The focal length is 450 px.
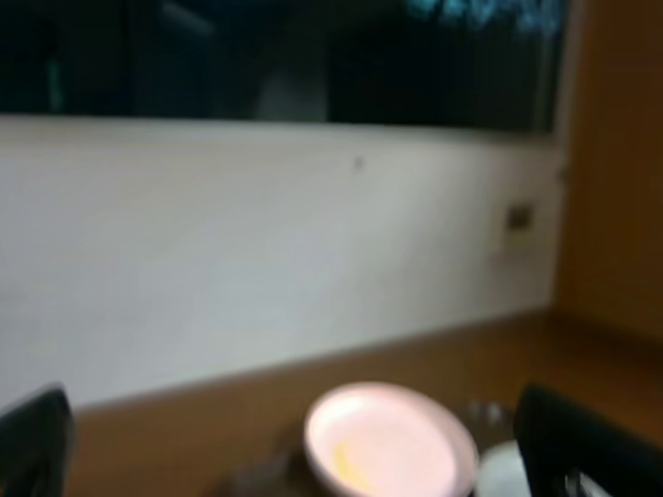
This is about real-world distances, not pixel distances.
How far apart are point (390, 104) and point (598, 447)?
743mm

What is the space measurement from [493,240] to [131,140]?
0.73 meters

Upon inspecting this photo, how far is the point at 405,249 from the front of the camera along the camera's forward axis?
847 millimetres

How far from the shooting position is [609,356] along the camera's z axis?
813mm

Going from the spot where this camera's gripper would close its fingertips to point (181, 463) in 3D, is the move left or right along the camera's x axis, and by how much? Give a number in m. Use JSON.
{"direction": "left", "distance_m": 0.161}

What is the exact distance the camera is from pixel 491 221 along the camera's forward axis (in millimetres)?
950

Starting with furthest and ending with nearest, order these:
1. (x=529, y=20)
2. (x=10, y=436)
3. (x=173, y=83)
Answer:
(x=529, y=20) > (x=173, y=83) > (x=10, y=436)

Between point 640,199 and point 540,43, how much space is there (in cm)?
36.5

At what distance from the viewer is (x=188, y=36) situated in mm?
572

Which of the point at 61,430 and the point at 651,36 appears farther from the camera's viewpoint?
the point at 651,36

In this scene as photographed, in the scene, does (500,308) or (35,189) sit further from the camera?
(500,308)

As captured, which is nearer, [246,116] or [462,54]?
[246,116]

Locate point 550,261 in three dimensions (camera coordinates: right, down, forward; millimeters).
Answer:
(507, 31, 1081)

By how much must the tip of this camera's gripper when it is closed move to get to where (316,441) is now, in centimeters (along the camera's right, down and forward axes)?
(-0.8, 17.6, 39.3)

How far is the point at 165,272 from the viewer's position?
0.62 meters

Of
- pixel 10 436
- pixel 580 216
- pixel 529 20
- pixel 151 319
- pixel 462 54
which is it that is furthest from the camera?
pixel 580 216

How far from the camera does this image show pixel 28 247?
0.53 m

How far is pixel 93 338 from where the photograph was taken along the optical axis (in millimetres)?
588

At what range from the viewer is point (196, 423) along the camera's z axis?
22.33 inches

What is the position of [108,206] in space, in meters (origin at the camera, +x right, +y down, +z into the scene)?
(-0.293, -0.055, 0.567)

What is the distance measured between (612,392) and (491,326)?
0.875 ft

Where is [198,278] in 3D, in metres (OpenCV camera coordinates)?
(-0.197, 0.044, 0.648)

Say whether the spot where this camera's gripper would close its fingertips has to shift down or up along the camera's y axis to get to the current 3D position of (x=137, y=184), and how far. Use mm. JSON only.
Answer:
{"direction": "up", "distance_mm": 120}

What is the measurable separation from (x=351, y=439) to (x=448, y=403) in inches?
7.03

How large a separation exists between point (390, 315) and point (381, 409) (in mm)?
291

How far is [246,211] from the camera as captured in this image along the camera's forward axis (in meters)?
0.67

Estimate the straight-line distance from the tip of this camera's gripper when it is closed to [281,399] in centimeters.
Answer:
57.1
